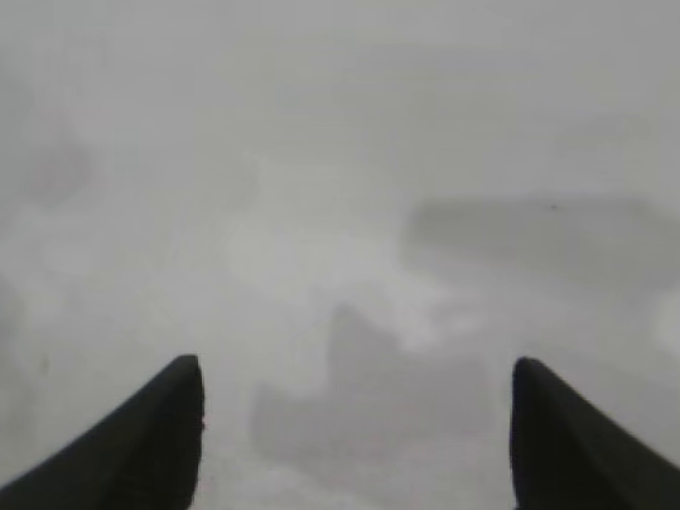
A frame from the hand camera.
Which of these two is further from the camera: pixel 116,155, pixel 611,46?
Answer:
Pixel 116,155 is more distant.
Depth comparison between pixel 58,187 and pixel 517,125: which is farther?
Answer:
Pixel 58,187 sits farther back.
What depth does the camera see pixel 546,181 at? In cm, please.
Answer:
Close to 22.4 cm.
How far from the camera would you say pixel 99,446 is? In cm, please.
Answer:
8.9 cm or so.
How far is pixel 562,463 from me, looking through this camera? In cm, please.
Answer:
The camera is 9.6 cm from pixel 562,463.
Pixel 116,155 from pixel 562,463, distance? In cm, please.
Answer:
Close to 23.6 cm.
